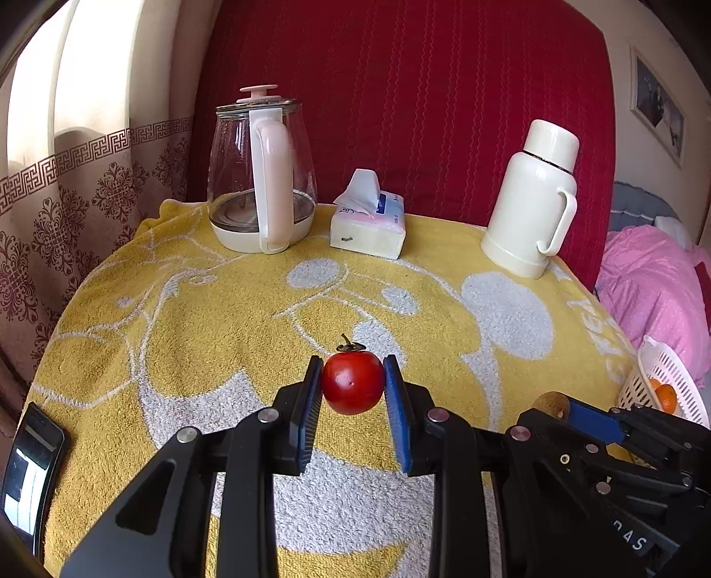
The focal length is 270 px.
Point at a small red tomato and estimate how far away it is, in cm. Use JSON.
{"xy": [354, 374], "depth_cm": 10.6}
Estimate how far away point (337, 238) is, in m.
0.34
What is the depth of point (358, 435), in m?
0.17
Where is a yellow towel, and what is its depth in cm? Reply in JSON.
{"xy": [183, 330], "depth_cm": 20.7}
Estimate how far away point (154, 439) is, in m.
0.13
